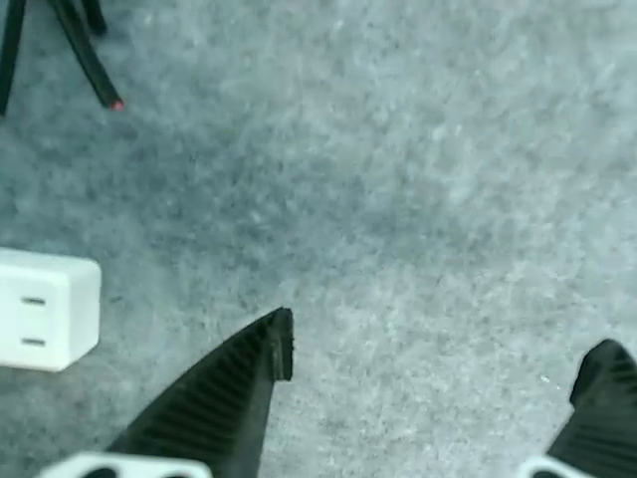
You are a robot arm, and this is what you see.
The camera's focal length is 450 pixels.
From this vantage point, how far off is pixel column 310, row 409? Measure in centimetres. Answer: around 15.0 centimetres
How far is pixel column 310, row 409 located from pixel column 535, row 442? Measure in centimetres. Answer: around 8.0 centimetres
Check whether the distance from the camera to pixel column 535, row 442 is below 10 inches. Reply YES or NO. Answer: YES
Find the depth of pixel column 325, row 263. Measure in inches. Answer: around 5.6 inches
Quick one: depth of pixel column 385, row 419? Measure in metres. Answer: around 0.152 metres
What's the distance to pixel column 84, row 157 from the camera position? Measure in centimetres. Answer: around 13.5 centimetres
